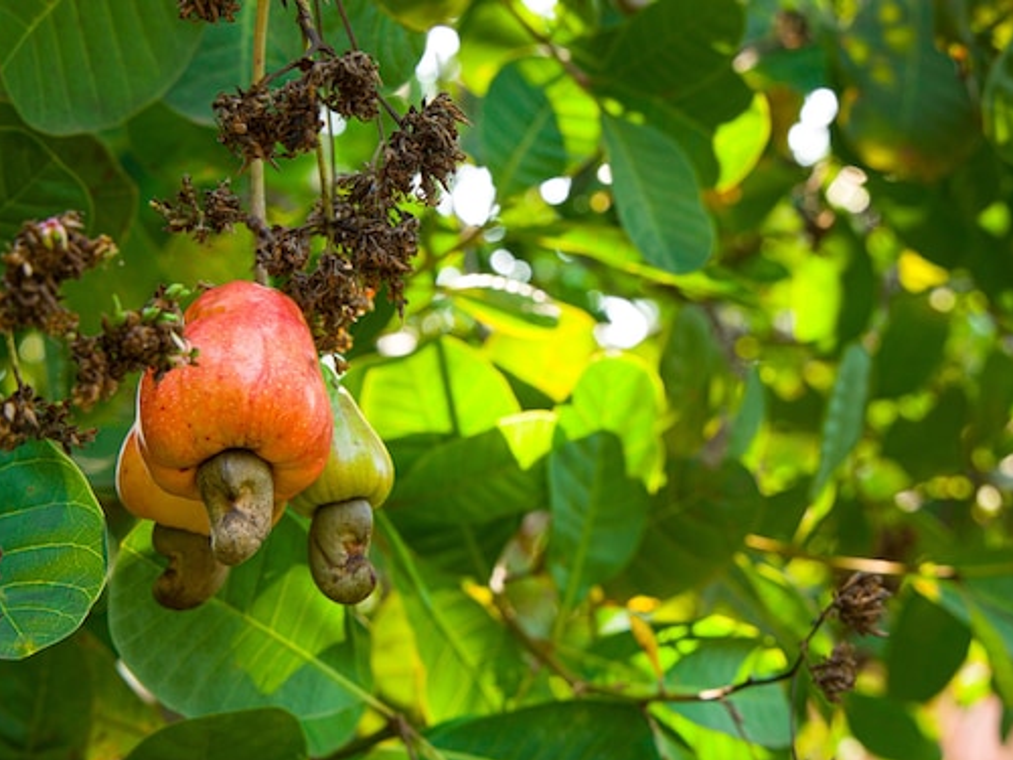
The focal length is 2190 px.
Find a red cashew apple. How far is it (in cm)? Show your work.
Pixel: (231, 422)
Endpoints: (193, 532), (274, 290)
Size in pixels = √((274 − 193)² + (532 − 290)²) = 255 px
Real size ≈ 7.3 cm
Distance = focal length × real size ÷ size in pixels = 2190 × 7.3 ÷ 255 = 62.7 cm
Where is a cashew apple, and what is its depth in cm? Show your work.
Pixel: (347, 503)
Endpoints: (339, 600), (349, 394)
Size in pixels = √((349 − 339)² + (600 − 394)²) = 206 px
Real size ≈ 6.3 cm
Distance = focal length × real size ÷ size in pixels = 2190 × 6.3 ÷ 206 = 67.0 cm
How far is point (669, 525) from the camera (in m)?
0.960
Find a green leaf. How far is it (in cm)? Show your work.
Pixel: (225, 627)
Endpoints: (112, 629), (341, 625)
Size in pixels = √((341 − 112)² + (629 − 625)²) = 229 px
Real size ≈ 8.1 cm
Distance = focal length × real size ÷ size in pixels = 2190 × 8.1 ÷ 229 = 77.5 cm
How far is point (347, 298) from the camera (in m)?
0.663
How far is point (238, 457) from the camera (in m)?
0.629
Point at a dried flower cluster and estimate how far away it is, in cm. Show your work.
Pixel: (353, 197)
Endpoints: (329, 351), (333, 55)
Size in pixels = √((333 − 329)² + (351 − 55)²) = 296 px
Real size ≈ 8.9 cm
Distance = focal length × real size ÷ size in pixels = 2190 × 8.9 ÷ 296 = 65.8 cm
